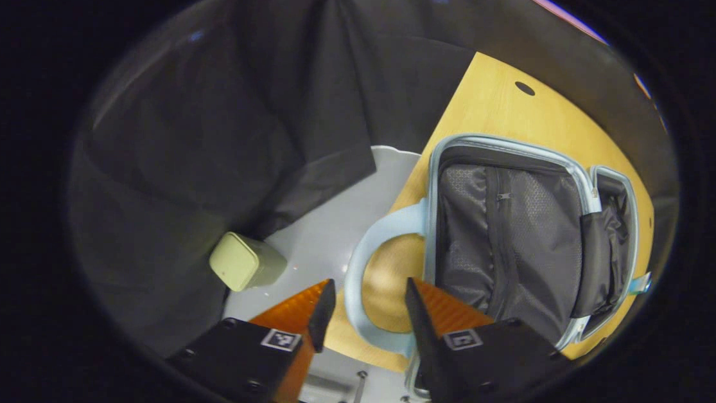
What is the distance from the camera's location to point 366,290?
18.5 centimetres

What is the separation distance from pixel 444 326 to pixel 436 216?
0.097 metres

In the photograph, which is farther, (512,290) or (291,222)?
(291,222)

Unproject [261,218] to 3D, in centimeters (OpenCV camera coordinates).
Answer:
(-36.2, 7.1, 71.0)

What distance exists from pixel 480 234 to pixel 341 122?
0.659 m

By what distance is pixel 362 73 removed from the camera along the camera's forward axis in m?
0.582

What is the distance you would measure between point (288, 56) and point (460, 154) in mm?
474

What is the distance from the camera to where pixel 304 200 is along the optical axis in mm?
813

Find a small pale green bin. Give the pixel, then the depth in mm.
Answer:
[242,268], 576 mm

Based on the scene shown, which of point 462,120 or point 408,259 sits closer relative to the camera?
point 408,259

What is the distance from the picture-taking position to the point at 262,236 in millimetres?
796

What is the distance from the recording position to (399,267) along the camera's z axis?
7.49 inches

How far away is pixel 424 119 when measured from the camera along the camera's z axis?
0.747 meters

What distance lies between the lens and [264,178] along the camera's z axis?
575 millimetres

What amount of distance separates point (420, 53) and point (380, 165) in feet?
2.093

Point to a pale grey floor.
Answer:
(319, 241)

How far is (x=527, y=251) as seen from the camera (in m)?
0.151

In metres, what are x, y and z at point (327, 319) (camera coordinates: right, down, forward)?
(-0.021, 0.084, 0.109)
